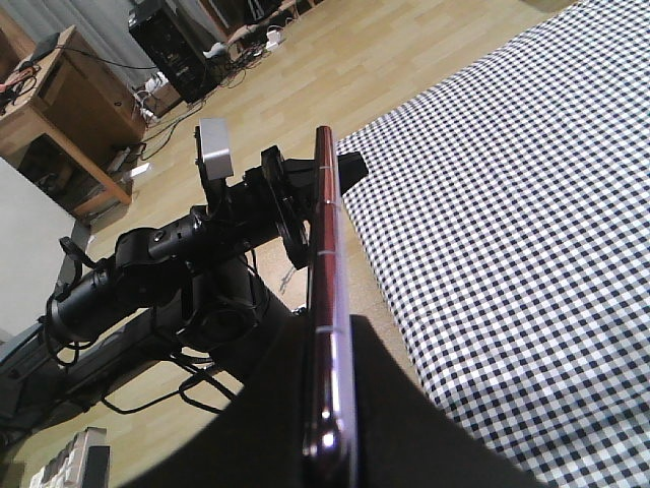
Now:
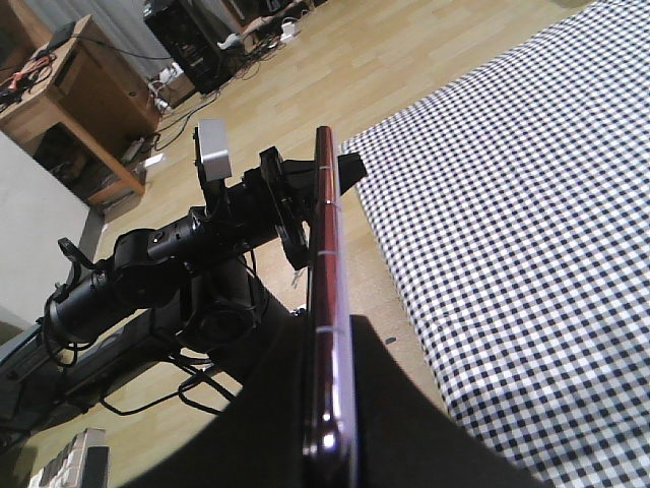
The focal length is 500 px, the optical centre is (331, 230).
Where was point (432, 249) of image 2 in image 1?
[415, 250]
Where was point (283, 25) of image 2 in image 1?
[268, 34]
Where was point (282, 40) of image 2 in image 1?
[267, 48]
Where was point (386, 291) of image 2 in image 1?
[373, 294]
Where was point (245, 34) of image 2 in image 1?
[230, 42]
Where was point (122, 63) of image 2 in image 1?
[106, 74]
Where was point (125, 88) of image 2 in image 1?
[110, 99]
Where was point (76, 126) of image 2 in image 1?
[61, 137]
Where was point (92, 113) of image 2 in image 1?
[77, 124]
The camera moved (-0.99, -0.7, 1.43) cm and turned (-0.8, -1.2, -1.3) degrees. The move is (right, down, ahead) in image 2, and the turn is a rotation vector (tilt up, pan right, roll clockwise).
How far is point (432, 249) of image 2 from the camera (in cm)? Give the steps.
Same point in image 1: (415, 250)
Lens distortion: small
With the camera's turn undone = (415, 250) rotated by (0.8, 1.2, 1.3) degrees = (425, 245)
Parallax in x = 425 - 432 = -7 px, too small to triangulate
Depth: about 94.3 cm
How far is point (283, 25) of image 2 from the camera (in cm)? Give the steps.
Same point in image 1: (268, 34)
Lens distortion: small
With the camera's turn undone = (268, 34) rotated by (0.8, 1.2, 1.3) degrees = (283, 25)
Parallax in x = 283 - 283 = 0 px, too small to triangulate
Depth: about 338.5 cm
